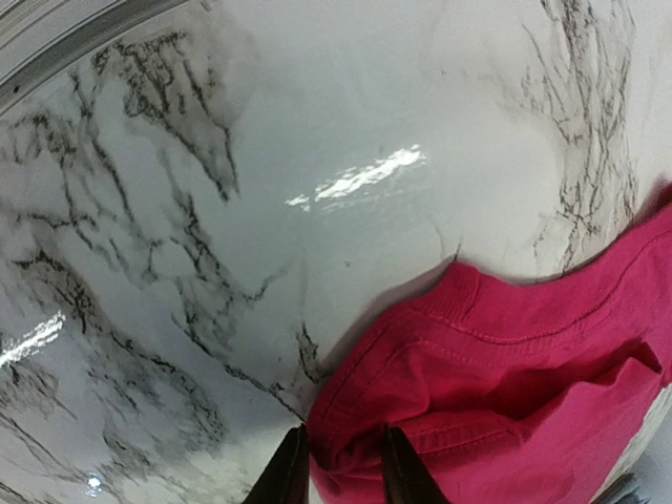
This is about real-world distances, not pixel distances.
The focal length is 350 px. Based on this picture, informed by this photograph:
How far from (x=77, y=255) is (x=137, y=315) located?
0.021 metres

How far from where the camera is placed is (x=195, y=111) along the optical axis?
0.066m

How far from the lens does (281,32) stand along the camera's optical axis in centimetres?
6.5

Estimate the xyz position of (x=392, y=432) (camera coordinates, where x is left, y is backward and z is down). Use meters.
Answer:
(-0.013, -0.085, 0.045)

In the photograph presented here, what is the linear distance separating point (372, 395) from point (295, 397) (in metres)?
0.024

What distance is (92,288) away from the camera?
7.2 centimetres

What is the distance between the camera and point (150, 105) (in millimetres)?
62

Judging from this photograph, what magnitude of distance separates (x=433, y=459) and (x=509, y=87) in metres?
0.122

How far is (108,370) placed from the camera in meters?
0.081

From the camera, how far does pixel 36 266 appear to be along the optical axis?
65mm

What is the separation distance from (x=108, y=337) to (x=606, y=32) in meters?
0.190

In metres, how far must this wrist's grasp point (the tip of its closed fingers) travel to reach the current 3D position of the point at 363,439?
0.010

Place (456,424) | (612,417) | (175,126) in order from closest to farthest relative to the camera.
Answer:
(175,126)
(456,424)
(612,417)

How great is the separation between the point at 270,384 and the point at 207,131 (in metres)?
0.071

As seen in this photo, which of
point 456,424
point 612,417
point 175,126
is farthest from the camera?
point 612,417

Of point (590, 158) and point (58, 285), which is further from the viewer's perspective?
point (590, 158)

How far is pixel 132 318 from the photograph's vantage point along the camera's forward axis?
78mm

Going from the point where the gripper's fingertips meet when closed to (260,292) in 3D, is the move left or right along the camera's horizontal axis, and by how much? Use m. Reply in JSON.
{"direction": "left", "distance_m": 0.021}

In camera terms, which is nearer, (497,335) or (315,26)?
(315,26)

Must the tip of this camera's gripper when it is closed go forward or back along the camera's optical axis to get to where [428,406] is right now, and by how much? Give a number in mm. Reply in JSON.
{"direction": "forward", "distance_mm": 18}

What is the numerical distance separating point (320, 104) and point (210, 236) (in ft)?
0.128

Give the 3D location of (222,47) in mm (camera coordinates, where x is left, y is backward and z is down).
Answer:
(25, -63, -44)

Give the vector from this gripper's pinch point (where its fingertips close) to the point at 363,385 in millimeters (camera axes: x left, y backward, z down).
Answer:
(-5, -5, -17)

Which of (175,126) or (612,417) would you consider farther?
(612,417)

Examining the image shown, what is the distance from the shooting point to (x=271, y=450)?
11.1 cm

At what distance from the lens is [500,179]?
9.6cm

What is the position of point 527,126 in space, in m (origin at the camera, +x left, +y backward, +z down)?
(-0.055, -0.091, -0.040)
